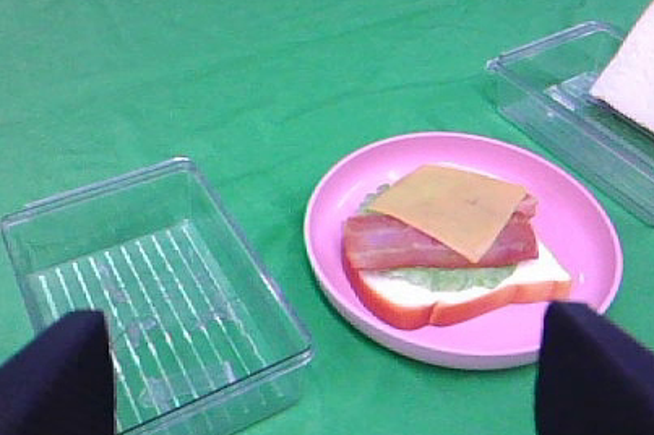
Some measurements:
Based on the image, is the sandwich at (442, 247) more than 0.31 meters across? Yes or no?
No
Horizontally in the photo, is the path from the round pink plate at (575, 228) to the thin yellow cheese square at (460, 206) to the right or to the left?
Left
To end up at the round pink plate at (575, 228), should the sandwich at (442, 247) be nudged left or right?
Right
